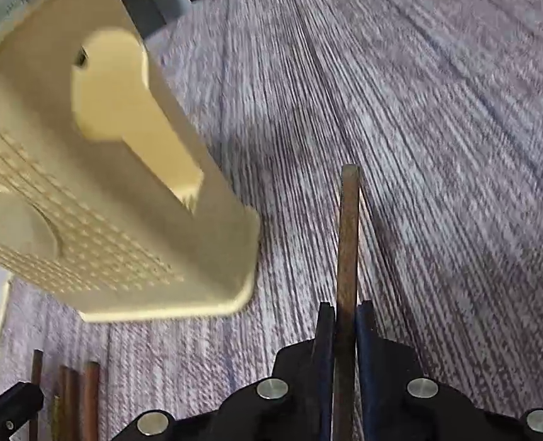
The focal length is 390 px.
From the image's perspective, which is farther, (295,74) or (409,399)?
(295,74)

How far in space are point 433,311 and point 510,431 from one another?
90mm

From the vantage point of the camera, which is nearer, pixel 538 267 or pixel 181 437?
pixel 181 437

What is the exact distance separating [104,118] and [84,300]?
105 millimetres

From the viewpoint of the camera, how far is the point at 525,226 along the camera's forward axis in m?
0.144

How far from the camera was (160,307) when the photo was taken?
197mm

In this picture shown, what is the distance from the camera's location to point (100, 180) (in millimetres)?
113

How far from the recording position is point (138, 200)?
0.127m

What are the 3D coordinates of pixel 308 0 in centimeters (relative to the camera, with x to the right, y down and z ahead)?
(3.1, -23.4, 36.6)

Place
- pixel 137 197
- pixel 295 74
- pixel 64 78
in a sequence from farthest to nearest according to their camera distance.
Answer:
pixel 295 74 → pixel 137 197 → pixel 64 78

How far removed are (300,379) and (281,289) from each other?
0.329 ft

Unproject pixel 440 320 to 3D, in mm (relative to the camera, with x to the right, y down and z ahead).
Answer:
(66, 41, 141)

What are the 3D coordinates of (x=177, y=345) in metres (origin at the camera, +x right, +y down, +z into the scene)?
(-0.050, 0.064, 0.190)

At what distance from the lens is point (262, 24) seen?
370 millimetres

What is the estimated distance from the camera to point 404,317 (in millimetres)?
149

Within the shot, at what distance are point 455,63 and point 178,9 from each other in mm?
789

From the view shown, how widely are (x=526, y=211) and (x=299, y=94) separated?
0.171m

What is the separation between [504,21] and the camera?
0.745ft

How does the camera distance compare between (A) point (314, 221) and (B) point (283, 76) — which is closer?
(A) point (314, 221)

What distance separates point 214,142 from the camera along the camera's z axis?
275mm

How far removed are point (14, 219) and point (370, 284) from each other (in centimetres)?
15.3

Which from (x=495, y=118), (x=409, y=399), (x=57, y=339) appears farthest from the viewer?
(x=57, y=339)

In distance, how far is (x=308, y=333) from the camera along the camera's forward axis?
164 millimetres
